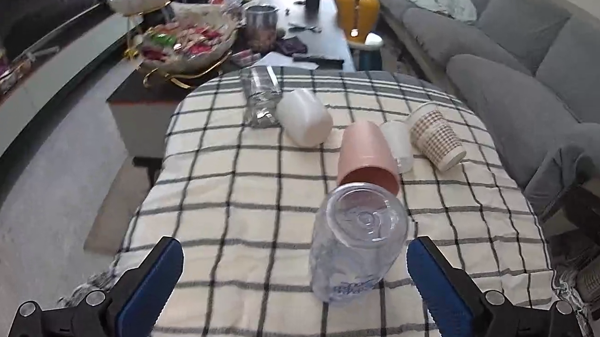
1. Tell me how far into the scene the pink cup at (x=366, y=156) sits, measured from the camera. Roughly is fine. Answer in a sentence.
The camera is separated from the pink cup at (x=366, y=156) by 0.30 m.
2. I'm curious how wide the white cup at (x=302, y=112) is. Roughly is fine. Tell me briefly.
For the white cup at (x=302, y=112), the width is 0.06 m.
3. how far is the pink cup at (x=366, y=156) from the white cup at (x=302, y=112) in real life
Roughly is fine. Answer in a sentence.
The distance separating the white cup at (x=302, y=112) and the pink cup at (x=366, y=156) is roughly 0.11 m.
